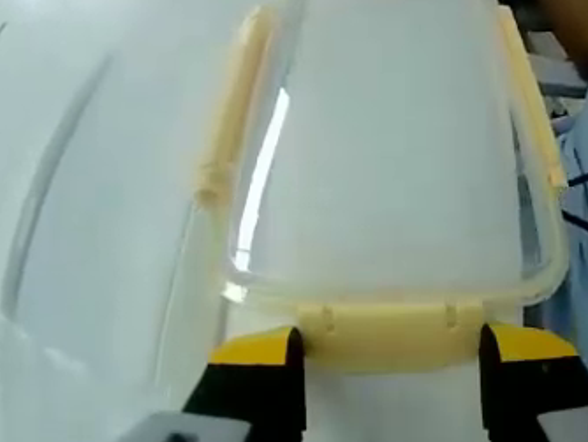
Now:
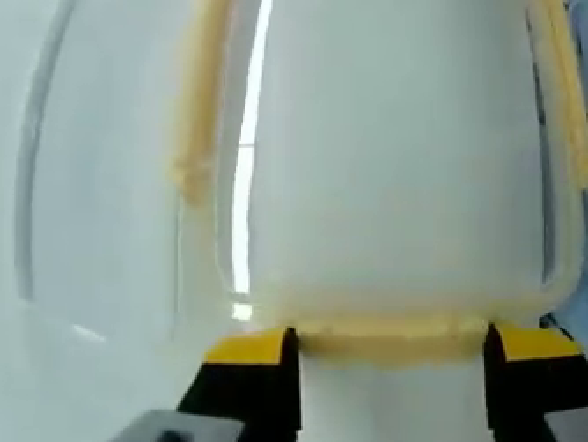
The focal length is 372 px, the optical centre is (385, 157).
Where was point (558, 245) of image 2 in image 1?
moved
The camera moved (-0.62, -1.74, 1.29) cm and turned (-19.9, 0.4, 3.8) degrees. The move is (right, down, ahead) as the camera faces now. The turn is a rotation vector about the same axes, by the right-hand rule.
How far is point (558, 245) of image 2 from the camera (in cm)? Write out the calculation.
Same point in image 1: it moved, so can't triangulate
Depth ≈ 12.5 cm
